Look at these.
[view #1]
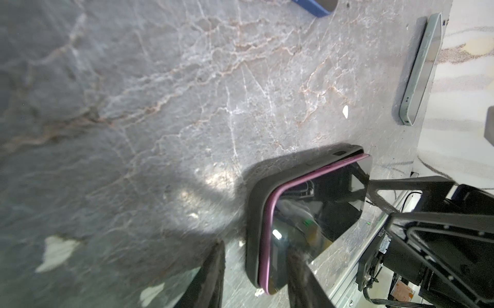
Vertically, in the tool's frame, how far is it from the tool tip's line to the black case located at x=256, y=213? A correction of 1.6cm up.
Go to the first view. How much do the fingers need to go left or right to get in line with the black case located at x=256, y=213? Estimate: 0.3cm to the right.
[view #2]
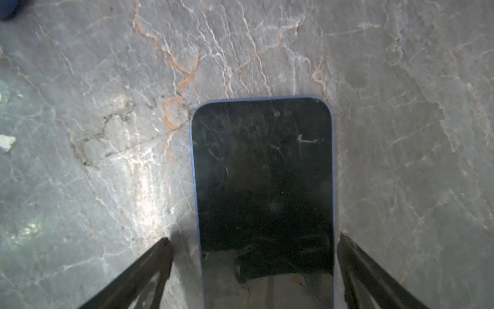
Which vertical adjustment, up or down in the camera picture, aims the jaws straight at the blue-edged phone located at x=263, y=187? Up.
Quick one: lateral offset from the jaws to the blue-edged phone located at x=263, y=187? Probably 0.6cm to the right.
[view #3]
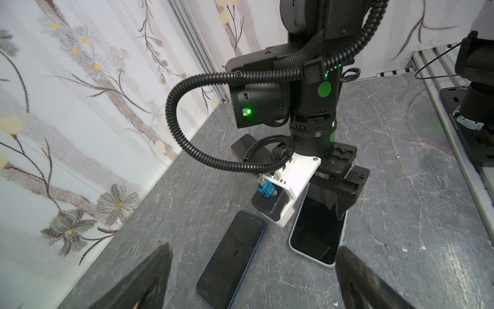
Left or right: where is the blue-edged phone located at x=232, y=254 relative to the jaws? That's left.
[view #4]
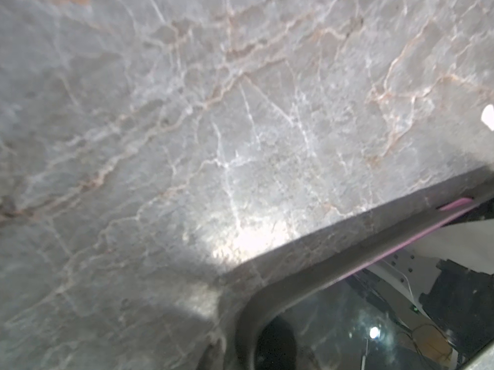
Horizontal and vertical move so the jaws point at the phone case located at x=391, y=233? Just 4.9cm to the right and 1.4cm up.
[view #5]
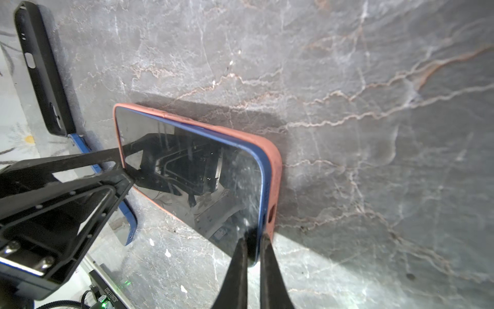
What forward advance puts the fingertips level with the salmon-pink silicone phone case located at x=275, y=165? Looks like 1.0cm.
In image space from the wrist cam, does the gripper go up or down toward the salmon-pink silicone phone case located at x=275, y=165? The answer is up.
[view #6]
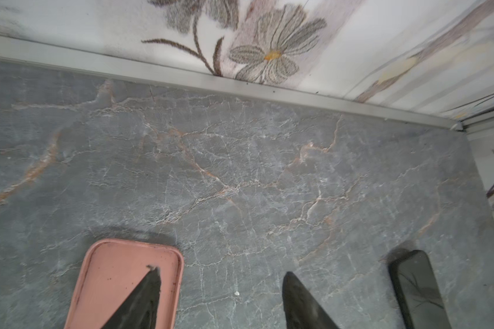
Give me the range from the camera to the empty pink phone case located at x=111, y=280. The camera is 15.2cm from the empty pink phone case located at x=111, y=280.
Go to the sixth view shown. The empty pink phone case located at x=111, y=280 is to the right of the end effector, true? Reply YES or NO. NO
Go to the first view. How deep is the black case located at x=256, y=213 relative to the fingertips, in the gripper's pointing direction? 1.0cm or so.
